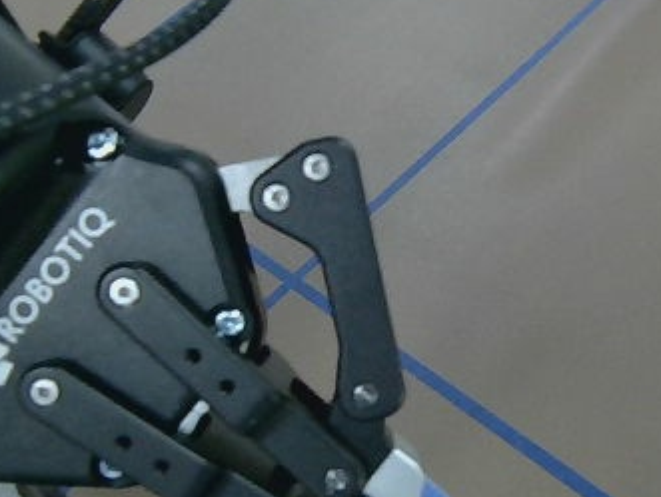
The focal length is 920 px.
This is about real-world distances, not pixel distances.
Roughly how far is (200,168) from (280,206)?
18 mm

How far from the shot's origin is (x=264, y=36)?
94.8 centimetres

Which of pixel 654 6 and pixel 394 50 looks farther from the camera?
pixel 394 50

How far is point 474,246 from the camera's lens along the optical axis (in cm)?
67.6

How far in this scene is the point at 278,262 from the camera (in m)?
0.733

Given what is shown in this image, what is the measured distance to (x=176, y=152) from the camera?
20.0 cm

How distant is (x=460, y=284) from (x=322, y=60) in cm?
32.5

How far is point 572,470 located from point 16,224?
0.415 meters

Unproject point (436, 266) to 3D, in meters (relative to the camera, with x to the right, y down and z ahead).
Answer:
(0.078, 0.013, 0.675)

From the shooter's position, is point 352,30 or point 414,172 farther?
point 352,30

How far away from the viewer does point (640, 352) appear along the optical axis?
1.869 ft

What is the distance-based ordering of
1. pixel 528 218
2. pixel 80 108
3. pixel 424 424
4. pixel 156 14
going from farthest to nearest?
pixel 156 14
pixel 528 218
pixel 424 424
pixel 80 108

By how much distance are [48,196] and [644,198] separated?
533 mm

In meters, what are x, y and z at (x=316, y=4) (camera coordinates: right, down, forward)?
(-0.012, -0.244, 0.956)

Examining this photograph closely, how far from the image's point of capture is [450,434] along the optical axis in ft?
1.896

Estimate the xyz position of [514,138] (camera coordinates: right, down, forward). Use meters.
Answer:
(0.147, -0.088, 0.736)

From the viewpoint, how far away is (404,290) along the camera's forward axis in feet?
2.201

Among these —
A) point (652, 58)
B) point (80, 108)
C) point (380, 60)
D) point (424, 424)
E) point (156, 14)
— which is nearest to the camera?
point (80, 108)

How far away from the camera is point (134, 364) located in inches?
8.03

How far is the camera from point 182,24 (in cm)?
20.1

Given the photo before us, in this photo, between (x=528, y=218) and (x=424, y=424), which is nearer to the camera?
(x=424, y=424)

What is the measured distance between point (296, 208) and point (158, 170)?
0.096 ft

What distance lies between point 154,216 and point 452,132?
58.9 centimetres
